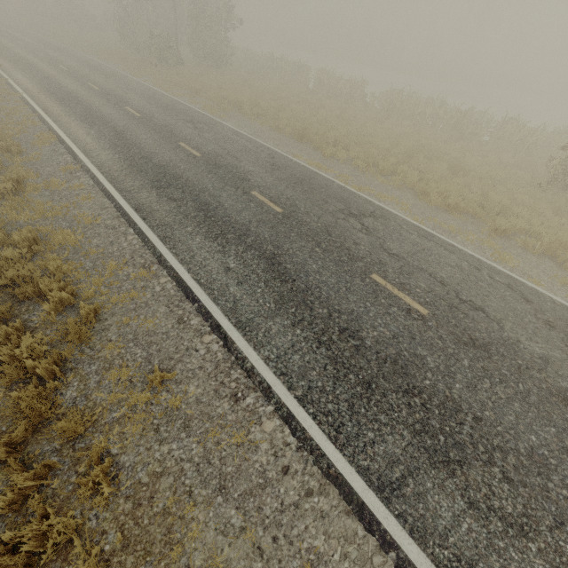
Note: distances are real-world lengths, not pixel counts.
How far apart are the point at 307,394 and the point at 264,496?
4.92 ft

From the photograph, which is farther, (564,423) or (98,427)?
(564,423)

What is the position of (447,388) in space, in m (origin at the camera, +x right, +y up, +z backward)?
(2.85, -1.82, -4.95)

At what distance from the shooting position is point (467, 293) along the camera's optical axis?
22.6ft

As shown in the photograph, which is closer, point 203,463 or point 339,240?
point 203,463

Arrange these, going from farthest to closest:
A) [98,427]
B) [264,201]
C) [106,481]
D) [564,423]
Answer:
[264,201]
[564,423]
[98,427]
[106,481]

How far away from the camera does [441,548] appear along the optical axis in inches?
136

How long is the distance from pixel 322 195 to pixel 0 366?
9.08 metres

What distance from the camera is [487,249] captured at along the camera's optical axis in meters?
8.94

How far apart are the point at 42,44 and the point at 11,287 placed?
3495cm

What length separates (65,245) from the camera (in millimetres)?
6992

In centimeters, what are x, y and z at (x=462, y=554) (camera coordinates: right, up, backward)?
(216, -327, -344)

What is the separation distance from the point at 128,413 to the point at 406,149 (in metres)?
17.2

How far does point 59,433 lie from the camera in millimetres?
4070

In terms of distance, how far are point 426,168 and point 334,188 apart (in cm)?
558

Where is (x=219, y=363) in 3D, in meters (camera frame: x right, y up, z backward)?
(-1.16, -1.43, -5.11)

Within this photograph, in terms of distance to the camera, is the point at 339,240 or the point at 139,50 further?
the point at 139,50

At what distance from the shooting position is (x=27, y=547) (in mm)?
3035

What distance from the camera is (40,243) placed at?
684 centimetres

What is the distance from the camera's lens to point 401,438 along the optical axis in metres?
4.30

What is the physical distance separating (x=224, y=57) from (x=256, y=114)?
14.3 meters

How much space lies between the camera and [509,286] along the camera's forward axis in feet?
24.2

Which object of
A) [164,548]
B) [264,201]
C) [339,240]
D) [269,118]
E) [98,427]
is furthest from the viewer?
[269,118]
